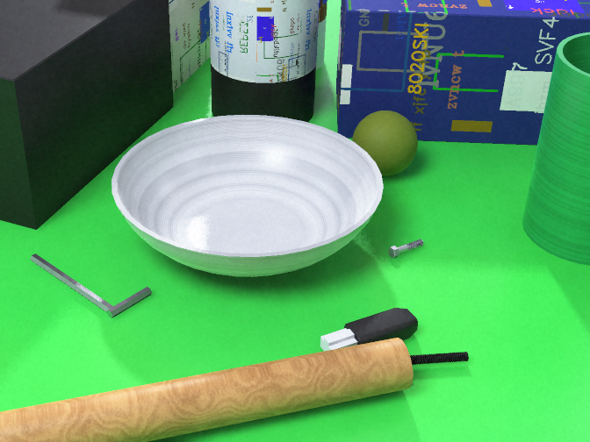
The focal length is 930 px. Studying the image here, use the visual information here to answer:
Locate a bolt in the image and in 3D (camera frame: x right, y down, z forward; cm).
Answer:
[406, 247], at (6.5, 1.6, 54.0)

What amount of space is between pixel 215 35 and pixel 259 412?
1.012ft

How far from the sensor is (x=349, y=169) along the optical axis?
0.566 metres

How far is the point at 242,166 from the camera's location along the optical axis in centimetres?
59.2

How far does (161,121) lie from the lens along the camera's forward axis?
669 mm

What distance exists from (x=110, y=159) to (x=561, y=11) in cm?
31.3

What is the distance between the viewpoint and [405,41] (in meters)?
0.614

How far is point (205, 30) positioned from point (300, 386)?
1.321 ft

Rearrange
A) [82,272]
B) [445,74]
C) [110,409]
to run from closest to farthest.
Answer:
[110,409] → [82,272] → [445,74]

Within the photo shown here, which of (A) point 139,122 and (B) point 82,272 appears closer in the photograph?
(B) point 82,272

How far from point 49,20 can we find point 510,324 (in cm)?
32.6

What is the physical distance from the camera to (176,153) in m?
0.579

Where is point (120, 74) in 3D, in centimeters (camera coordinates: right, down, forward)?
(-11.4, -9.5, 60.2)

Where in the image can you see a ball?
(387, 140)

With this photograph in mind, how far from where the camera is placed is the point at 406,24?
0.608m

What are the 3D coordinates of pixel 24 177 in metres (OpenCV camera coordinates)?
(-0.156, -0.025, 0.531)

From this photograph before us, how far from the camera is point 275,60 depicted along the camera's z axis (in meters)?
0.627

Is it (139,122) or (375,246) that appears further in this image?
(139,122)

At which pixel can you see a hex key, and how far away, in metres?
(88, 293), 0.496 metres

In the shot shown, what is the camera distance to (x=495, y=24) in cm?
60.6
